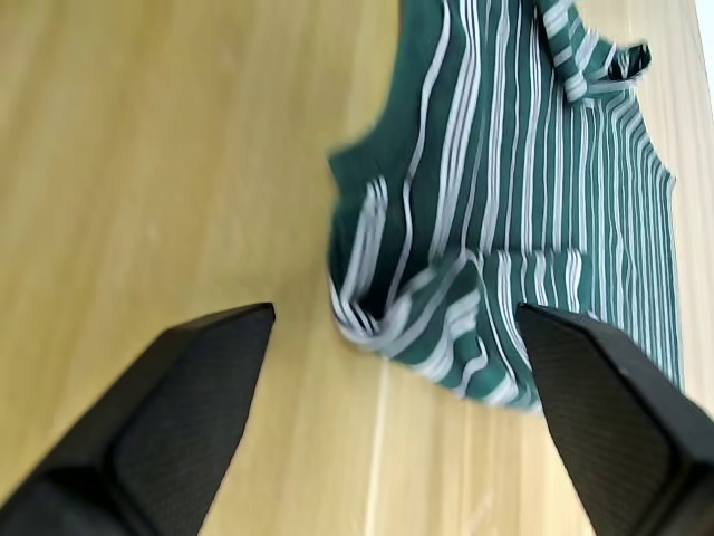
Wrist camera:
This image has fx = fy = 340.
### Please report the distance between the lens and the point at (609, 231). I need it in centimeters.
About 28.7 centimeters.

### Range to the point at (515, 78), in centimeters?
About 22.4 centimeters.

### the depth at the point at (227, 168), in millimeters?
About 129 millimeters.

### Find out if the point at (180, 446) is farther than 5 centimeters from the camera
Yes.

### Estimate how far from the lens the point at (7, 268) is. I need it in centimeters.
About 9.6 centimeters.

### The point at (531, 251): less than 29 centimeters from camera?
Yes.

